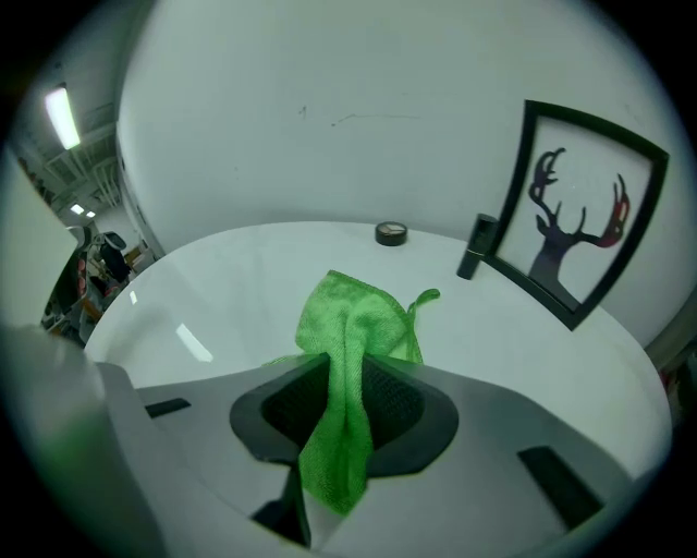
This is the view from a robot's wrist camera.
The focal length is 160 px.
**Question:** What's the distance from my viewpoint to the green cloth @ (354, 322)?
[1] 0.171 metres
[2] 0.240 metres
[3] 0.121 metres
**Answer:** [3] 0.121 metres

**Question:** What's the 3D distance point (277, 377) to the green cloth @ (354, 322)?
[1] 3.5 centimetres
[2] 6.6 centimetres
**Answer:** [2] 6.6 centimetres

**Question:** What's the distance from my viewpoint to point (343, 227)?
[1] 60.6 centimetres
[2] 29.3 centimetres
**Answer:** [2] 29.3 centimetres

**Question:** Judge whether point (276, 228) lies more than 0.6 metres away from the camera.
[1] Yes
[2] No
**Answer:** [2] No

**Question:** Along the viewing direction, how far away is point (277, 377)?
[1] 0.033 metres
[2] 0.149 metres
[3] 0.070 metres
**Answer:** [3] 0.070 metres

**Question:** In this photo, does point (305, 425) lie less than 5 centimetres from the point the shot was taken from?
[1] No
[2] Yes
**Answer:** [1] No

